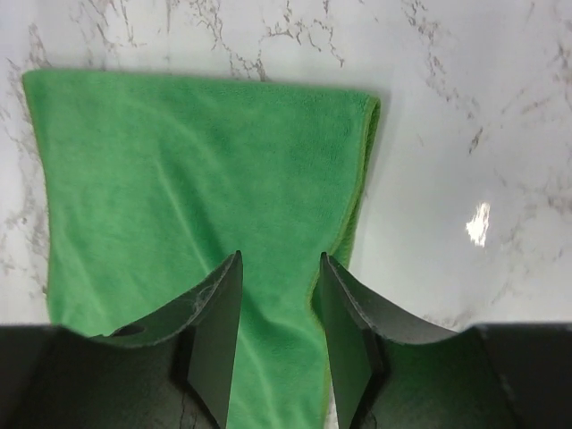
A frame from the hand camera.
how far between the spot at 562,262 and the spot at 293,186
[cm] Format: JSON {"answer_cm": 15}
How far does the spot at 71,146 lie from the point of view of this shot? [cm] Format: JSON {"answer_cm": 30}
depth from camera for the spot at 103,48
[cm] Format: JSON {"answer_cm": 27}
Which one is more in the foreground, the spot at 562,262 or the spot at 19,27? Format: JSON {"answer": "spot at 562,262"}
Tell me the distance between the camera and the spot at 293,186. [cm] Format: JSON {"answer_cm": 22}
